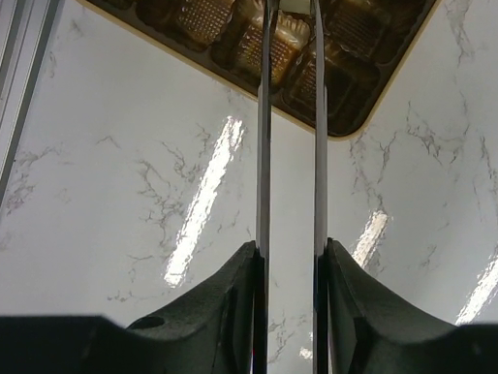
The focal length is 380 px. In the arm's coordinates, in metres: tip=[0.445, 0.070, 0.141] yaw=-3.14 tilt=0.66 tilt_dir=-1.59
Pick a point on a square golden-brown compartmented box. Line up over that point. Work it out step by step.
Square golden-brown compartmented box: at (202, 14)
Going straight down, the gripper lands at: (289, 190)
Error right in the image ≈ -0.053 m
Error up in the image ≈ 0.114 m
Image right, in the arm's axes = (cos(yaw), sin(yaw)) = (cos(-3.14), sin(-3.14)) = (-1.000, -0.002)
Image up, in the arm's axes = (-sin(yaw), cos(yaw)) = (0.002, -1.000)
Move = error right · image right + error up · image up = -0.053 · (-1.000, -0.002) + 0.114 · (0.002, -1.000) = (0.053, -0.114) m
Goal = tip + move = (0.445, 0.070) + (0.053, -0.114) = (0.498, -0.044) m
Length of the move = √(0.053² + (-0.114)²) = 0.126 m
Lined up before moving (within 0.02 m)? 0.126 ≥ 0.02, so no
